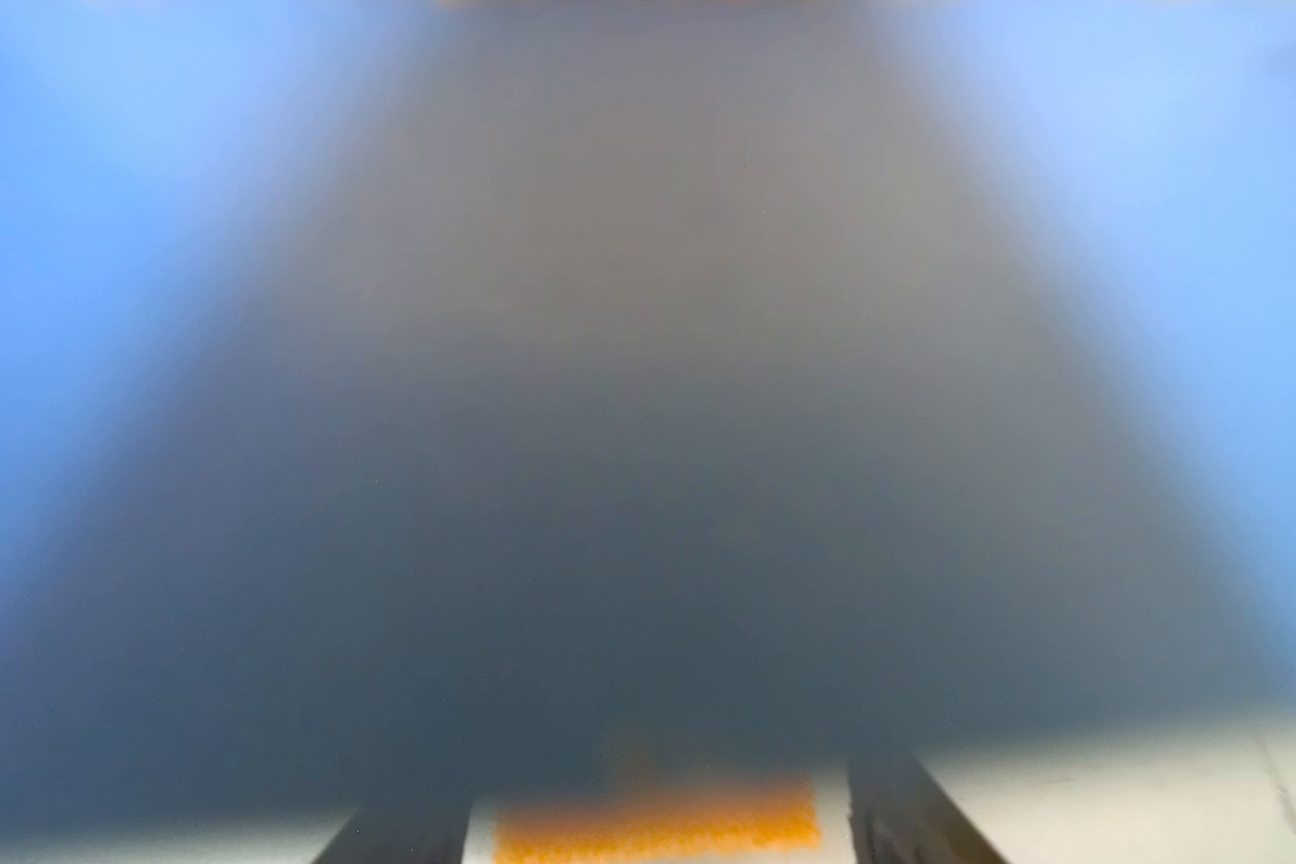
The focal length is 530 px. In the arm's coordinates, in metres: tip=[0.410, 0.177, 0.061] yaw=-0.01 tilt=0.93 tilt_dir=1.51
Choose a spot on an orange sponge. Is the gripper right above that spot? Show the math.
Orange sponge: pixel (655, 833)
Spot straight below the gripper: (651, 737)
Gap right in the image ≈ 0.001 m
Gap up in the image ≈ -0.020 m
Image right, in the arm's axes = (cos(yaw), sin(yaw)) = (cos(-0.01), sin(-0.01)) = (1.000, -0.010)
Image up, in the arm's axes = (-sin(yaw), cos(yaw)) = (0.010, 1.000)
Move = gap right × image right + gap up × image up = 0.001 × (1.000, -0.010) + (-0.020) × (0.010, 1.000) = (0.001, -0.020) m
Target = tip + move = (0.410, 0.177) + (0.001, -0.020) = (0.411, 0.157) m
Length of the move = √(0.001² + (-0.020)²) = 0.02002 m
Lined up (within 0.02 m)? 0.02002 ≥ 0.02, so no
